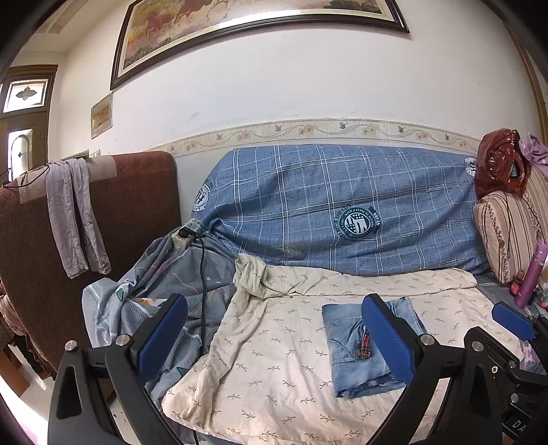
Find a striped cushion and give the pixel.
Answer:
[510, 233]

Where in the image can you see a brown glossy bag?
(500,164)

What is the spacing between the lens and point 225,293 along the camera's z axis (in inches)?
21.09

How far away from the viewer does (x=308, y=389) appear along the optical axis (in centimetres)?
30.6

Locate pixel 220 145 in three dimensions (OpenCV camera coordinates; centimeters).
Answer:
(-27.0, -45.4, 98.0)

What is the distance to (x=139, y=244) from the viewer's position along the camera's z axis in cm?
78.7

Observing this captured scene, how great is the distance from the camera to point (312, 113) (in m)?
0.855

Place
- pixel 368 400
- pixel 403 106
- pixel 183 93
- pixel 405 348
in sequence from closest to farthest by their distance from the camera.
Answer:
pixel 405 348
pixel 368 400
pixel 403 106
pixel 183 93

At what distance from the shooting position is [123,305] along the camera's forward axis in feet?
1.081

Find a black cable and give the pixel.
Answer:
(202,274)

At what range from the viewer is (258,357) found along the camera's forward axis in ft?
1.296

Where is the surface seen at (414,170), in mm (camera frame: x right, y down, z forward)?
(516, -235, 611)

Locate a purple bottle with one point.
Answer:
[530, 274]

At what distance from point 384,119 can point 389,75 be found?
27.1 centimetres

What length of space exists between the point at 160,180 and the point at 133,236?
325 millimetres

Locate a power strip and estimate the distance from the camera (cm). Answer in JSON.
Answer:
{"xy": [186, 234], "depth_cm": 68.5}

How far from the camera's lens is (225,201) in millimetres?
701

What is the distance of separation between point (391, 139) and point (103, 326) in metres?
1.240

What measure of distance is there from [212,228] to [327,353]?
0.552 m

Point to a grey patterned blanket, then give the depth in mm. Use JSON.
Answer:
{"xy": [154, 280], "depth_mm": 455}

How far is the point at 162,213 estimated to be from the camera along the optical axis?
94.8 cm

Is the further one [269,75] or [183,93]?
[183,93]

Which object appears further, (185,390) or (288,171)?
(288,171)
